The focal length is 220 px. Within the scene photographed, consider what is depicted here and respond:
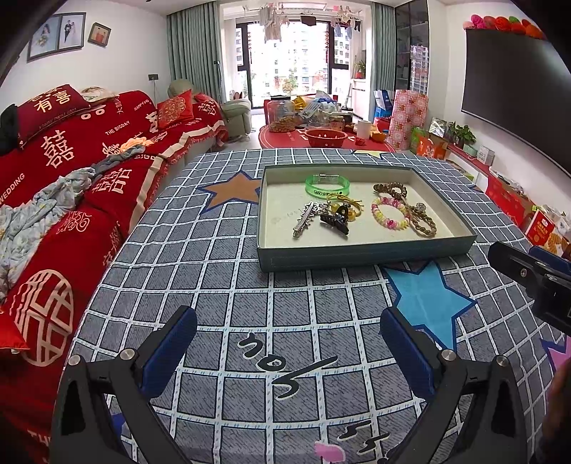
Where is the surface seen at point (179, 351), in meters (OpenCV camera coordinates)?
(-0.048, 0.048, 0.081)

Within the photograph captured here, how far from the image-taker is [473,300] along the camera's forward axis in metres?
0.185

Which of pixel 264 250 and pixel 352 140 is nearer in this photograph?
pixel 264 250

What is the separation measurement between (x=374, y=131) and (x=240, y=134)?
1.806 metres

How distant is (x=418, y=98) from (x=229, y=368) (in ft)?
9.414

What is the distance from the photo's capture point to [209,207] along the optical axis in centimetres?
33.7

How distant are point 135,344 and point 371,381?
8.78 inches

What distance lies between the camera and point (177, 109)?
165.1 cm

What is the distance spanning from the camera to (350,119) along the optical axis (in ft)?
3.855

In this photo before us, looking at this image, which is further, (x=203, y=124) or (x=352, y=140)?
(x=203, y=124)

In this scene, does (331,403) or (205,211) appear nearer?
(331,403)

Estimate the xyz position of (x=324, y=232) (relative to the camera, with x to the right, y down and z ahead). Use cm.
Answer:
(4.6, -1.5, 27.7)

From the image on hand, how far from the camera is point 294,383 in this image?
0.485ft

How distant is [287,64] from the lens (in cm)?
339.1

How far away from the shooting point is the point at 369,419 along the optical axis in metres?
0.119

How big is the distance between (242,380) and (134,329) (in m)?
0.132

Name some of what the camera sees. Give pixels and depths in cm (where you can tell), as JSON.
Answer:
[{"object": "blue-grey checked cloth", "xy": [213, 257], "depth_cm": 25.4}, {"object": "brown coil tie", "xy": [390, 188]}, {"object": "green bangle", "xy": [327, 185]}, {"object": "shallow teal tray", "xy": [363, 254], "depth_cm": 22.3}, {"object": "brown braided bracelet", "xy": [422, 224]}, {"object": "silver hair clip", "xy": [303, 220], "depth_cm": 28.5}]

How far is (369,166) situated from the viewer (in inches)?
14.63
